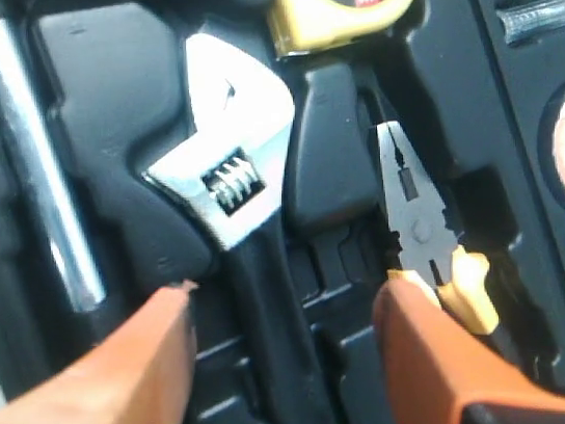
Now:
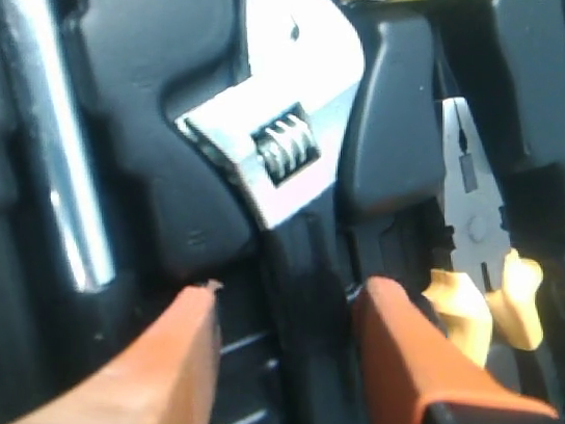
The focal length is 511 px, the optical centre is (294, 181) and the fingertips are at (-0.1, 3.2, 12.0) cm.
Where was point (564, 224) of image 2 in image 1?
[505, 218]
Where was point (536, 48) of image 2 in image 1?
[453, 69]
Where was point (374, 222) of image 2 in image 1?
[330, 235]
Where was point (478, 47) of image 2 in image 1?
[405, 75]
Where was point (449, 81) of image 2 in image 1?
[388, 104]
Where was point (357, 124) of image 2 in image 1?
[294, 156]
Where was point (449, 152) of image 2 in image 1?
[387, 168]
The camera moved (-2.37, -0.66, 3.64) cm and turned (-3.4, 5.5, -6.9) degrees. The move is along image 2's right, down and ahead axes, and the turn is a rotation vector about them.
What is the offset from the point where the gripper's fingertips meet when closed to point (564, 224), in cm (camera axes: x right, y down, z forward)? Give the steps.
Same point in image 1: (505, 218)
Lens distortion: small
With the camera's turn undone = (505, 218) rotated by (3.4, -5.5, 6.9) degrees = (445, 208)
Disparity in x = 445 - 564 = -119 px
Pixels from centre = 445 - 294 = 151 px
Depth = (focal length · move right - pixels from centre · move ahead) / disparity = (511 · (-2.37) - 151 · 3.64) / (-119) = (-1211.07 - 549.64) / (-119) = -1760.71 / (-119) = 14.8 cm
Right of the camera = (x - centre x) · depth / focal length = (564 - 294) · 14.8 / 511 = 7.8 cm
Down from the camera = (y - centre y) · depth / focal length = (224 - 181) · 14.8 / 511 = 1.2 cm
Offset = (right, down, depth) - fingertips = (7.8, 1.2, 14.8) - (-0.1, 3.2, 12.0) = (7.9, -2.0, 2.8) cm
Between the fingers? no
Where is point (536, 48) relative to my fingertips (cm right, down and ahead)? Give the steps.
Same point in image 1: (453, 69)
Lens distortion: small
With the camera's turn undone = (453, 69) rotated by (3.4, -5.5, 6.9) degrees = (416, 57)
Disparity in x = 416 - 536 = -120 px
Pixels from centre = 416 - 294 = 122 px
Depth = (focal length · move right - pixels from centre · move ahead) / disparity = (511 · (-2.37) - 122 · 3.64) / (-120) = (-1211.07 - 444.08) / (-120) = -1655.15 / (-120) = 13.8 cm
Right of the camera = (x - centre x) · depth / focal length = (536 - 294) · 13.8 / 511 = 6.5 cm
Down from the camera = (y - centre y) · depth / focal length = (48 - 181) · 13.8 / 511 = -3.6 cm
Offset = (right, down, depth) - fingertips = (6.5, -3.6, 13.8) - (-0.1, 3.2, 12.0) = (6.6, -6.8, 1.8) cm
Between the fingers? no
